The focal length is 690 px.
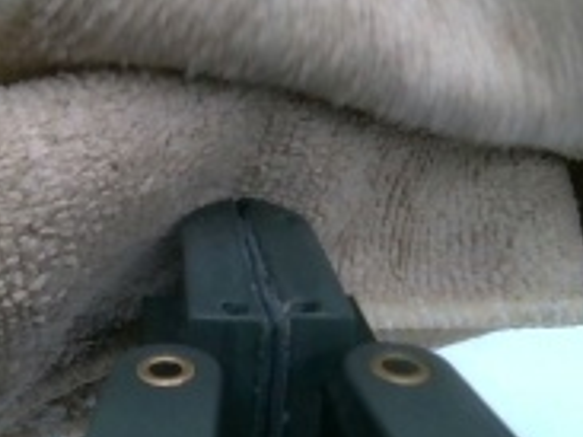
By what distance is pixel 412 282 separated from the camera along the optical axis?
0.443ft

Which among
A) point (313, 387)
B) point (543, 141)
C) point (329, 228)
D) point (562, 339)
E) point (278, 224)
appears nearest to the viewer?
point (313, 387)

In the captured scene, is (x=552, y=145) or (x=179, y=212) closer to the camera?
(x=179, y=212)

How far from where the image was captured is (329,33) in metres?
0.116

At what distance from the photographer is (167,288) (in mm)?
109

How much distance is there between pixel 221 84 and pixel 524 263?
0.251 ft

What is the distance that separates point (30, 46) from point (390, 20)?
0.204ft

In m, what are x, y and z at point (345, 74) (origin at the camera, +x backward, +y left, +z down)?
(-0.120, -0.009, -0.024)

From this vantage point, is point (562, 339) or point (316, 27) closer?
point (316, 27)

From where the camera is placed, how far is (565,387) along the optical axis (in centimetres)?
42.7

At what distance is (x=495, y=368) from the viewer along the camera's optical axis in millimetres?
428

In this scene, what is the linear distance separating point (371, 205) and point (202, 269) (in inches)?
1.85

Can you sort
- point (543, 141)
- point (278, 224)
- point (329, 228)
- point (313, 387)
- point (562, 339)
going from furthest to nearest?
1. point (562, 339)
2. point (543, 141)
3. point (329, 228)
4. point (278, 224)
5. point (313, 387)

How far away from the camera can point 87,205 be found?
101mm

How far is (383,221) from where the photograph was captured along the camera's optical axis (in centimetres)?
12.8

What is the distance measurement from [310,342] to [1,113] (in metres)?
0.048

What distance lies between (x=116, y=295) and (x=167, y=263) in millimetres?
10

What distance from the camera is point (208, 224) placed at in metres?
0.098

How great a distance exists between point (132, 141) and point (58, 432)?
0.153ft

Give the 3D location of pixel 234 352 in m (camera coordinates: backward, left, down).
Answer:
(-0.078, 0.007, 0.015)

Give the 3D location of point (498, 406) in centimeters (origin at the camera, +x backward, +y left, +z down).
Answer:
(-40.9, -11.2, 10.4)

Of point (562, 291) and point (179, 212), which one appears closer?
point (179, 212)

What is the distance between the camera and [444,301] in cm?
13.8
